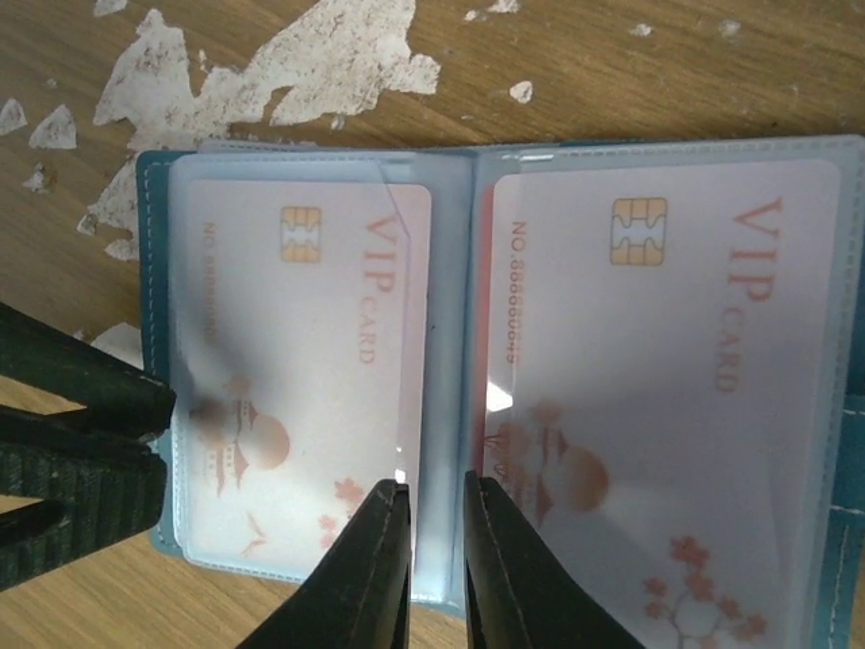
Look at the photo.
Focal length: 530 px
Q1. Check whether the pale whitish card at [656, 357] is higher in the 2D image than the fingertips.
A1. yes

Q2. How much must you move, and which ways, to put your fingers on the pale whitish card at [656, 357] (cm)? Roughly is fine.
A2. 4 right, then 3 up, then 1 forward

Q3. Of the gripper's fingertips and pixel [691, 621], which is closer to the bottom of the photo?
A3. pixel [691, 621]

